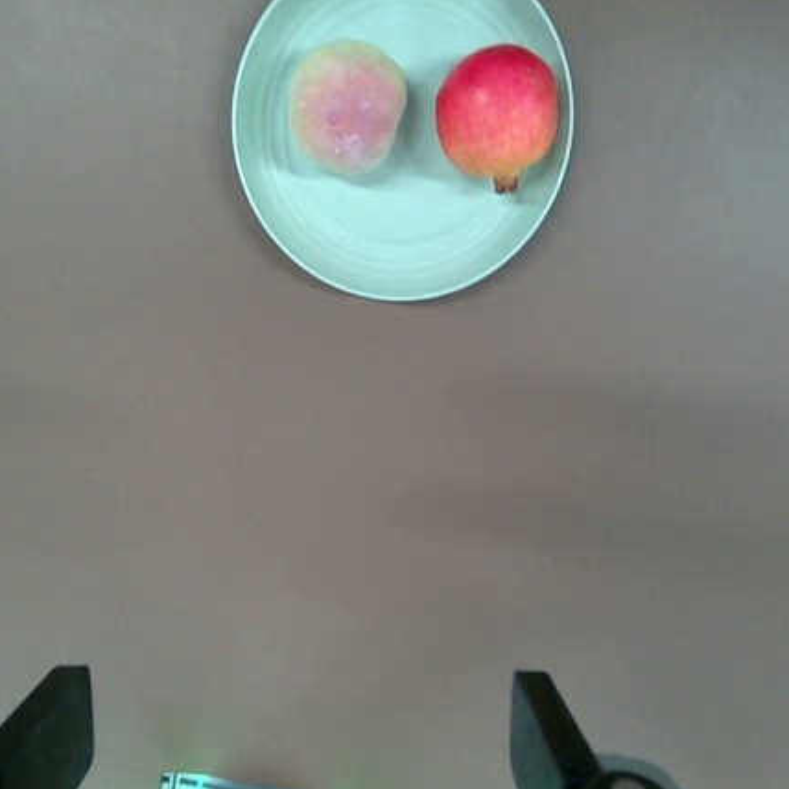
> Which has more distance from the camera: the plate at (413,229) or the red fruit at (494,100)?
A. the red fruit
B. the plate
B
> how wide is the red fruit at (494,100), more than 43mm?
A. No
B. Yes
B
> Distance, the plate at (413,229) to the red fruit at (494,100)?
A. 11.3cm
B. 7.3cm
A
